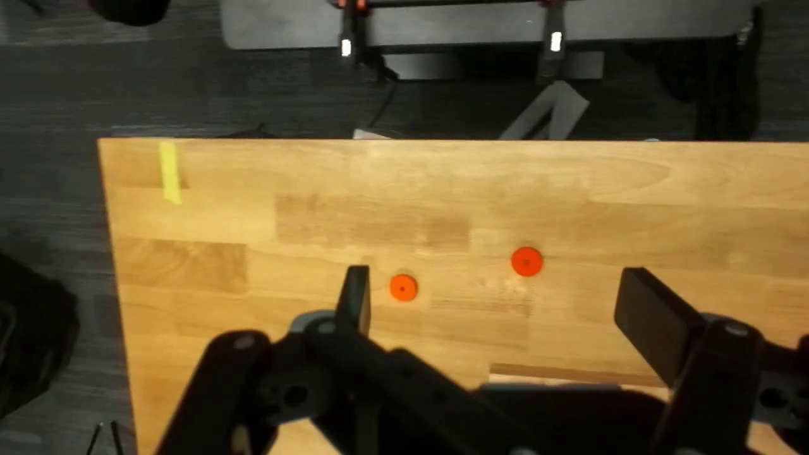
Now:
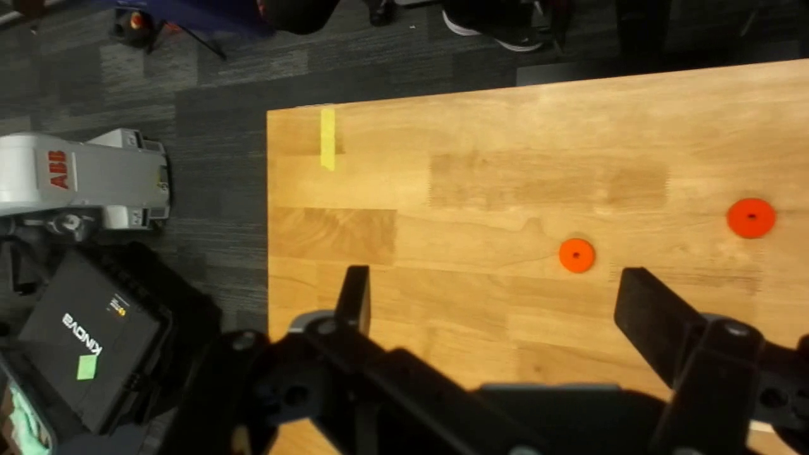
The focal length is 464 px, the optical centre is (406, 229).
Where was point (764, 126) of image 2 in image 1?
[536, 191]
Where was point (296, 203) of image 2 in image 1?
[143, 234]
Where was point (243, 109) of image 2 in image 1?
[74, 74]
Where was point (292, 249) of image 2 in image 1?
[143, 279]
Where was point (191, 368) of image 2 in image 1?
[46, 362]
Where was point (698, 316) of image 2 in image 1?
on the gripper
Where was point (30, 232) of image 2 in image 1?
out of view
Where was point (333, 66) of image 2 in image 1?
[180, 33]
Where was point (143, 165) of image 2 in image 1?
out of view
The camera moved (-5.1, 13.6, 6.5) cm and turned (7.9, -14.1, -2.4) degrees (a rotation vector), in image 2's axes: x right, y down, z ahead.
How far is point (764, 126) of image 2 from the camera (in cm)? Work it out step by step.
In image 1: (536, 191)
Lens distortion: small
Without the rotation = (536, 191) rotated by (-7.9, 14.1, 2.4) degrees = (671, 263)
Shift in y = 263 - 126 = 137 px
Pixels from centre = 263 - 229 = 34 px
Depth = (focal length * move down - pixels from centre * move ahead) / shift = (464 * 13.6 - 34 * 6.5) / 137 = (6310.4 - 221) / 137 = 6089.4 / 137 = 44.4 cm
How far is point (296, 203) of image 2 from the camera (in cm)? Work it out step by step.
In image 1: (143, 234)
Lens distortion: small
Without the rotation = (143, 234) rotated by (-7.9, 14.1, 2.4) degrees = (275, 287)
Shift in y = 287 - 203 = 84 px
Pixels from centre = 287 - 229 = 58 px
Depth = (focal length * move down - pixels from centre * move ahead) / shift = (464 * 13.6 - 58 * 6.5) / 84 = (6310.4 - 377) / 84 = 5933.4 / 84 = 70.6 cm
